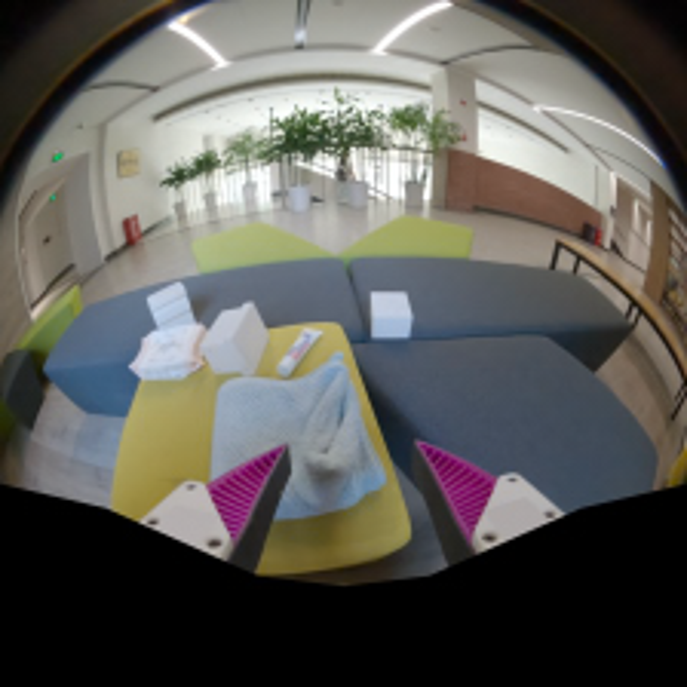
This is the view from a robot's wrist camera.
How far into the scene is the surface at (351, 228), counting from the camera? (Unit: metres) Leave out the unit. 2.92
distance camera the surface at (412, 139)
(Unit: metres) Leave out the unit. 3.14
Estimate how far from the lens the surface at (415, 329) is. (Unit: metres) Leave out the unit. 0.64
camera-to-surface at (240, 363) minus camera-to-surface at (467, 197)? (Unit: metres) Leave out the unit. -3.14
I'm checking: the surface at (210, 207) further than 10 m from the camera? No
